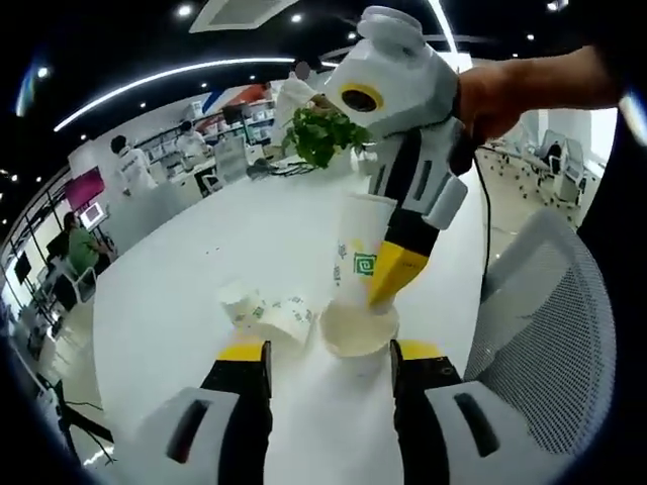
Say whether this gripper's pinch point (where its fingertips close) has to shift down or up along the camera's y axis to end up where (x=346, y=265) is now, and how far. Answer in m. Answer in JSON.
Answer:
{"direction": "up", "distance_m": 0.033}

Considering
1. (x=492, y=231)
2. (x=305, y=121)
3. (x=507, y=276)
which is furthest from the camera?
(x=492, y=231)

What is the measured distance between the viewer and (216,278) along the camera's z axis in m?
0.429

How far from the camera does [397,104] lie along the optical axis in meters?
0.107

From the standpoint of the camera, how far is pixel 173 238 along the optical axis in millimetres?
658

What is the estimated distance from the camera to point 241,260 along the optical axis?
0.470 metres

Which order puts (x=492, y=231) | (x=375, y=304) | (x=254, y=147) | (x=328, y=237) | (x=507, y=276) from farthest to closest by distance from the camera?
(x=254, y=147) → (x=492, y=231) → (x=328, y=237) → (x=507, y=276) → (x=375, y=304)

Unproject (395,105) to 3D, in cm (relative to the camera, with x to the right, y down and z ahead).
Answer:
(4.2, -8.5, 10.9)

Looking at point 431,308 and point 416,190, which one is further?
point 431,308

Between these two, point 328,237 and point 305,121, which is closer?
point 328,237

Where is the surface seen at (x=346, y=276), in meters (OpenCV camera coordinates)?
(0.014, 0.026, 0.166)

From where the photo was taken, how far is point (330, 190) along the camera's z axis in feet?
2.395

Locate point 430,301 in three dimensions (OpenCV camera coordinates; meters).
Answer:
(0.157, 0.091, 0.296)

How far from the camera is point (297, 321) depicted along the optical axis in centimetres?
25.1

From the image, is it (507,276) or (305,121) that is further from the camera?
(305,121)

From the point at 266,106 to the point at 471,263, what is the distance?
20.175 ft

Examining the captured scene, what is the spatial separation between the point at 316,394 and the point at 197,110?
18.250ft

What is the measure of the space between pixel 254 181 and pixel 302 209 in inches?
22.02

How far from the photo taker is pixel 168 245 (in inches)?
24.48

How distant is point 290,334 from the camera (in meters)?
0.232

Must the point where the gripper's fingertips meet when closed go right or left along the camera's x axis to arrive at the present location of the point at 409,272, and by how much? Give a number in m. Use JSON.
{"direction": "right", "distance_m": 0.056}

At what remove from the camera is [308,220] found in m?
0.572

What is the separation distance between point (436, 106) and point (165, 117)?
544.3cm

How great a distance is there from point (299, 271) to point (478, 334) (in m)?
0.341

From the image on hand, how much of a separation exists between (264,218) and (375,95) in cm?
57.3

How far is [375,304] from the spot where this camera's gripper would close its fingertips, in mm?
46

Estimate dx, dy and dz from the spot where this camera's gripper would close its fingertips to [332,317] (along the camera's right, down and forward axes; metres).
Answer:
(0.006, 0.018, 0.064)
